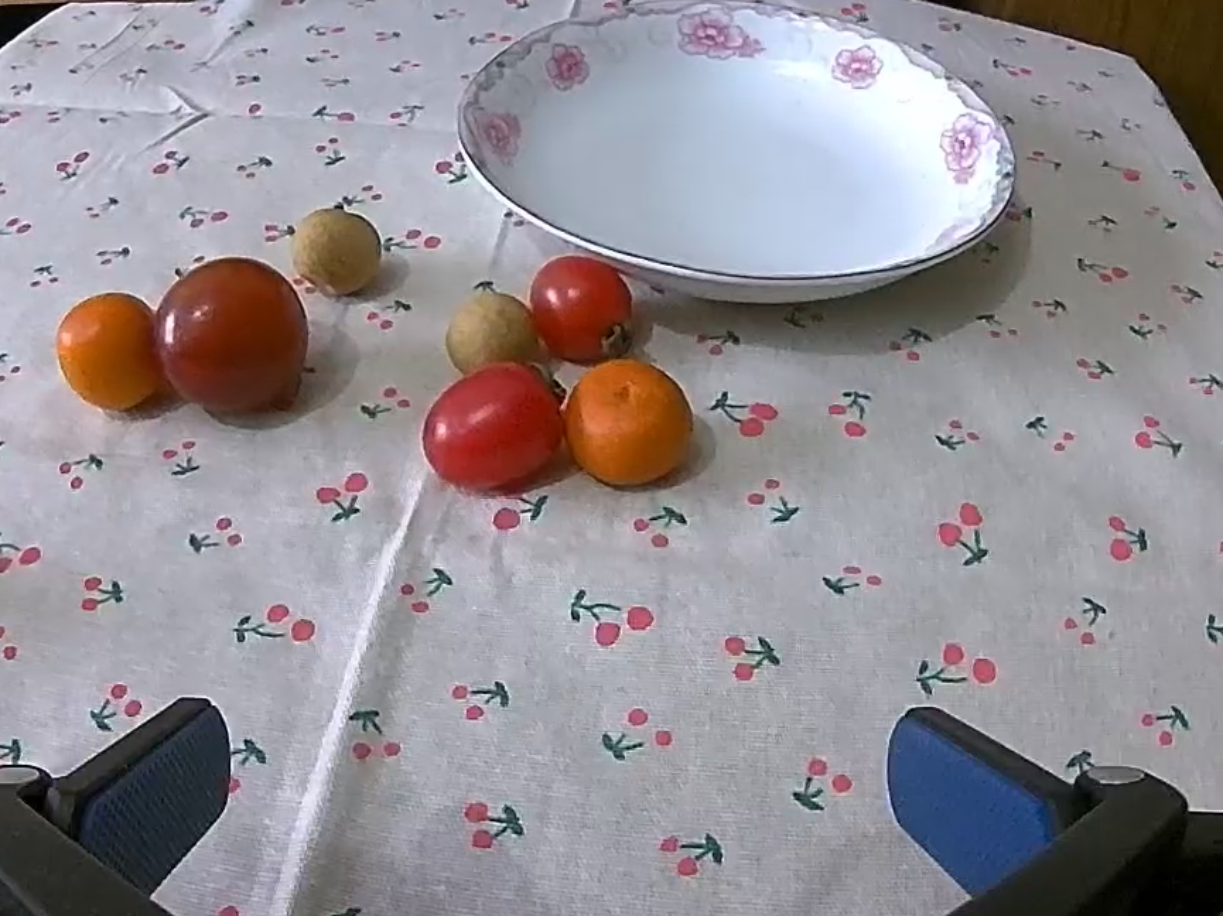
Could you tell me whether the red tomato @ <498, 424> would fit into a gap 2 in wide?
yes
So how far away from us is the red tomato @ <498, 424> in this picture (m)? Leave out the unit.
0.257
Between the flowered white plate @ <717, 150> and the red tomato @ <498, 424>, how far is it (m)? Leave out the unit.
0.165
